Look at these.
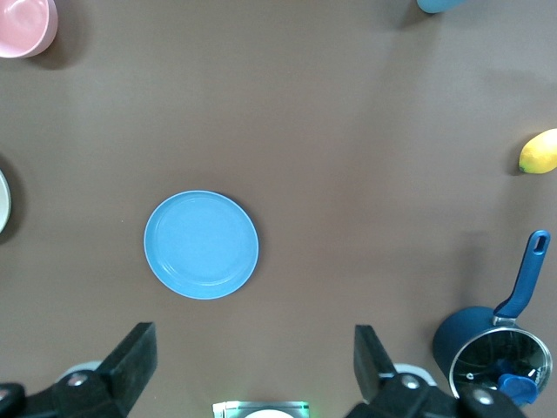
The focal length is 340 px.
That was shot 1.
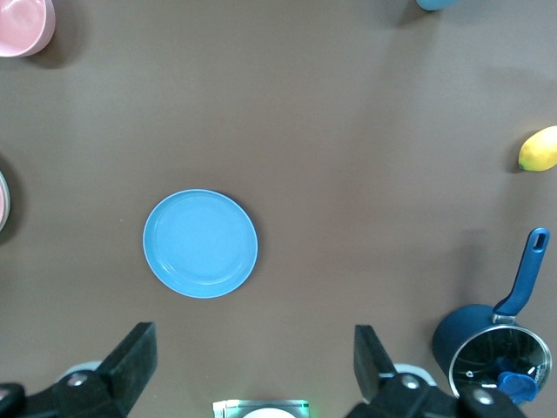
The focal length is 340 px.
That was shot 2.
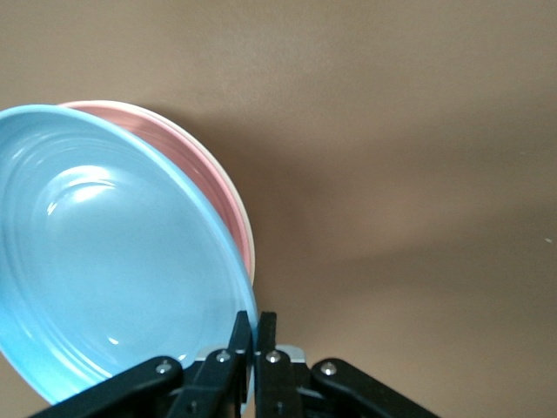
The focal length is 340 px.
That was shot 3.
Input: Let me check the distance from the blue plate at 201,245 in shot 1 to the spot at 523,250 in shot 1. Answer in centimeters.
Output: 58.4 cm.
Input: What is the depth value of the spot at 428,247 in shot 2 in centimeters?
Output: 60.8 cm.
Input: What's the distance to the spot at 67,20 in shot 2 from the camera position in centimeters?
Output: 52.7 cm.
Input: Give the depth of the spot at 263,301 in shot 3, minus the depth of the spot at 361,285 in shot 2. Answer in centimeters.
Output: -36.8 cm.
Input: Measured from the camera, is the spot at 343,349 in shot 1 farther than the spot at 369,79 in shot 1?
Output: Yes.
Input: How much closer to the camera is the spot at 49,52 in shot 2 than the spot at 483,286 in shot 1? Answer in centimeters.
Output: 8.8 cm.
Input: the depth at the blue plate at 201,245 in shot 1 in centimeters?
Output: 60.1 cm.
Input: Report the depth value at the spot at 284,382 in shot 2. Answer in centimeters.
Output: 67.1 cm.
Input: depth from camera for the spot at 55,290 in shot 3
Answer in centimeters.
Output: 20.3 cm.
